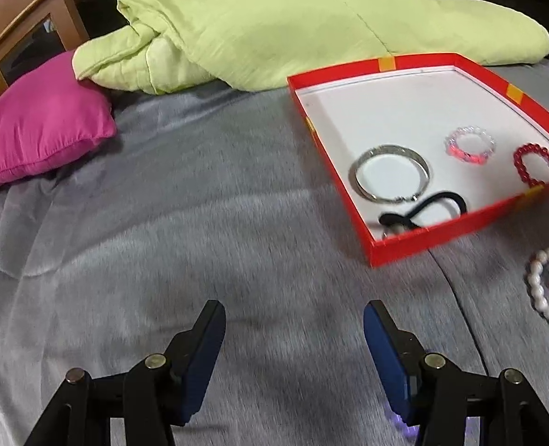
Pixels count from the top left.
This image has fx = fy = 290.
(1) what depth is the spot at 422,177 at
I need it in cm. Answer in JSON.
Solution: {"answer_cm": 20.9}
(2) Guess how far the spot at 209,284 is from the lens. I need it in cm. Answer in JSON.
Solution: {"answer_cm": 20.1}
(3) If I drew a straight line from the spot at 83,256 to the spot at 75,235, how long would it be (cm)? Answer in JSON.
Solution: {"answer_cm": 5.9}
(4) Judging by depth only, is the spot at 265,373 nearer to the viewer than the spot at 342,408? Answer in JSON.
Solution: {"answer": false}
